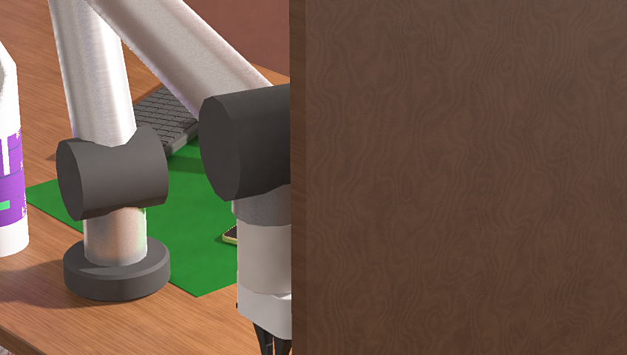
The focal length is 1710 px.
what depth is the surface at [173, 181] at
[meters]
2.33 meters
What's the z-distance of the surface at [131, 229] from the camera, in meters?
2.00 meters
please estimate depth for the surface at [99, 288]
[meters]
1.99 meters
